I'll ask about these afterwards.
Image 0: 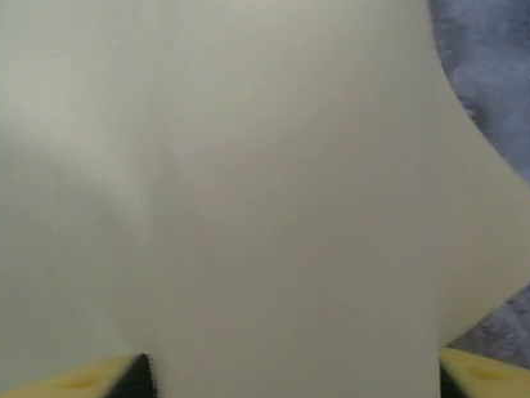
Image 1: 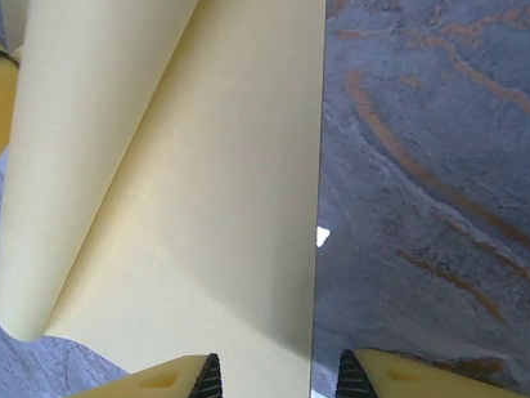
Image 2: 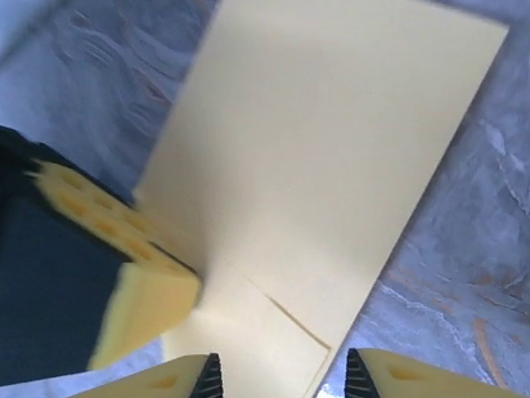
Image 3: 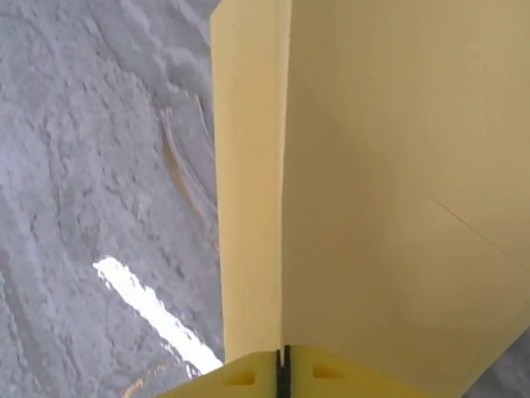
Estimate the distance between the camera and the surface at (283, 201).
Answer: roughly 110 mm
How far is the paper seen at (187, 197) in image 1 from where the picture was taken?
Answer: roughly 108 mm
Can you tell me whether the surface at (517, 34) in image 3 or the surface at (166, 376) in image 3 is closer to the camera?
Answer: the surface at (517, 34) in image 3
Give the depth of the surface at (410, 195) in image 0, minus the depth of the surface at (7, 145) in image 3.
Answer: -54 mm
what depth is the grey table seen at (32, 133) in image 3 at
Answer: roughly 134 mm
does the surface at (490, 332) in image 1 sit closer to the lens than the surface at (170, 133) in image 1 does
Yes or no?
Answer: yes
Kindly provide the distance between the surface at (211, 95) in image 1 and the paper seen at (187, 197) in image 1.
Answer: roughly 24 mm
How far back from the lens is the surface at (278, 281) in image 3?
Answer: roughly 110 mm
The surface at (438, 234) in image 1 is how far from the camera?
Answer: roughly 76 mm
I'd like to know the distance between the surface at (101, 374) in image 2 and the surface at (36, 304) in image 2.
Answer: roughly 76 mm
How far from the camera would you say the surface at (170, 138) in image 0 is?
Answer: roughly 96 mm
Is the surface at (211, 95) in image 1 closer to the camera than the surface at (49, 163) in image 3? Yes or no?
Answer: yes
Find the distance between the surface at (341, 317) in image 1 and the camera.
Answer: roughly 92 mm
